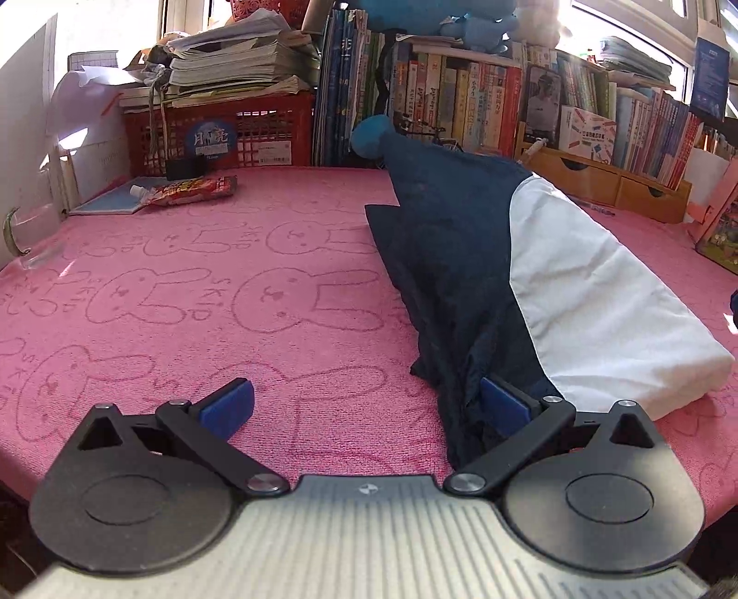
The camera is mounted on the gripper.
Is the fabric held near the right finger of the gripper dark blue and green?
No, the fabric is dark navy and white.

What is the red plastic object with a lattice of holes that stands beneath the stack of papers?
It is a plastic basket.

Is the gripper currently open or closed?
It is open.

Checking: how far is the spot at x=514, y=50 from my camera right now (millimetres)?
493

